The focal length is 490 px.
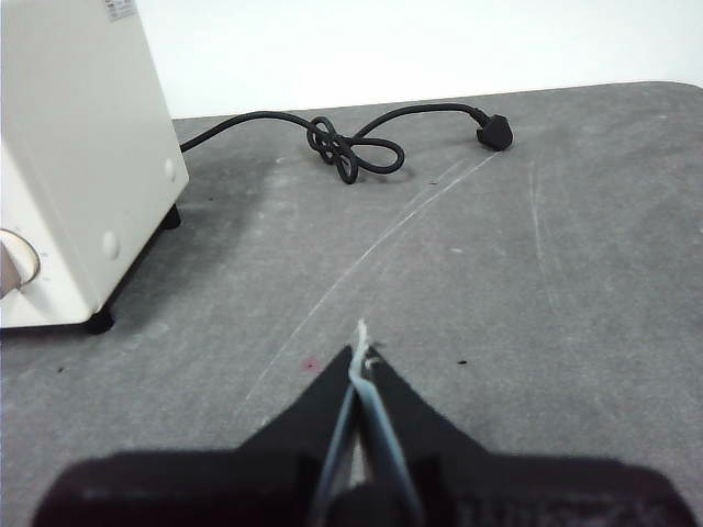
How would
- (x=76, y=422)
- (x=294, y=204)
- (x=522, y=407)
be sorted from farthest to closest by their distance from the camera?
1. (x=294, y=204)
2. (x=76, y=422)
3. (x=522, y=407)

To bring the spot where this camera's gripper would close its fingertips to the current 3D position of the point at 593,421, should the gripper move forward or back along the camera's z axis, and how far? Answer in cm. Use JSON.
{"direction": "forward", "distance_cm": 11.1}

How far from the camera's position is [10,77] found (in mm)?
245

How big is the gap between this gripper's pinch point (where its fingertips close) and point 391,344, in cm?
17.2

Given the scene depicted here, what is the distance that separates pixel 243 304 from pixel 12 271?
0.444ft

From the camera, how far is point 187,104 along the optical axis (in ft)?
2.358

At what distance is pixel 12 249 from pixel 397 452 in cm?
27.1

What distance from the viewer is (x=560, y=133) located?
22.03 inches

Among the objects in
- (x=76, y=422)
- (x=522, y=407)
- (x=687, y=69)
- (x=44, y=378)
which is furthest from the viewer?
(x=687, y=69)

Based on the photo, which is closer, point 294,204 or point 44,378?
point 44,378

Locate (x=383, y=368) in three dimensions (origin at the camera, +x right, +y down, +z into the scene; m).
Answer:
(0.005, 0.024, 0.112)

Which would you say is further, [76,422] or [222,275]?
[222,275]

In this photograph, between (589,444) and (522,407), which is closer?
(589,444)

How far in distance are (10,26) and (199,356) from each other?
203 mm

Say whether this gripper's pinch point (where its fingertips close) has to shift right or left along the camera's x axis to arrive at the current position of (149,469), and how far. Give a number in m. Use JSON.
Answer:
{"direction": "left", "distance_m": 0.023}

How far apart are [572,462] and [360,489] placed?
0.057m

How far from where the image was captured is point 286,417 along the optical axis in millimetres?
89

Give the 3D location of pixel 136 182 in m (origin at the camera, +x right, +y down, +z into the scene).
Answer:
(-0.165, -0.058, 0.366)

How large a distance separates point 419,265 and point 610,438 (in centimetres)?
17.4

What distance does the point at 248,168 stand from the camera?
1.847 ft

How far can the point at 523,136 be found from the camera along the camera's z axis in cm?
56.2

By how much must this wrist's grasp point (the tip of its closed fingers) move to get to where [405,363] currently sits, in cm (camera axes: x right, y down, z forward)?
(2.7, 3.4, 15.5)

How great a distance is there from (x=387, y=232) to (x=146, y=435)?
235 mm

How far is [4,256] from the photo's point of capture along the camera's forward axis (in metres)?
0.266

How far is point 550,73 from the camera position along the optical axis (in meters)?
0.685

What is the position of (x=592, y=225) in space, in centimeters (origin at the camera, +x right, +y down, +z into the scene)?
(18.3, -2.9, 39.1)

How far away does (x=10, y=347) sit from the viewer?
0.333 metres
